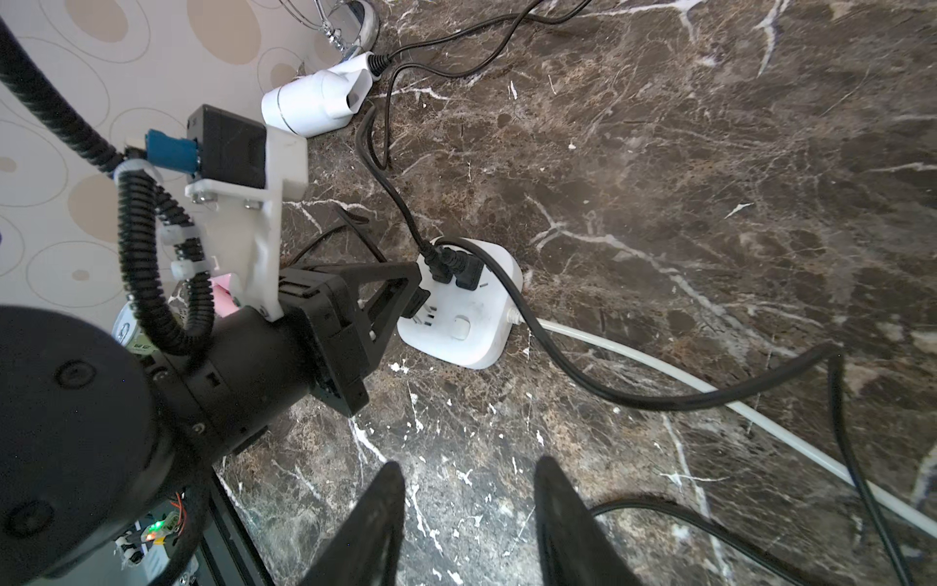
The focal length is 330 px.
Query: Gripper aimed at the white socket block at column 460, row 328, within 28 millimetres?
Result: no
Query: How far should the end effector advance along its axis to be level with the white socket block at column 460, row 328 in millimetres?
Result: 158 millimetres
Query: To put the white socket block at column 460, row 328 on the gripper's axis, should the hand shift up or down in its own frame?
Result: down
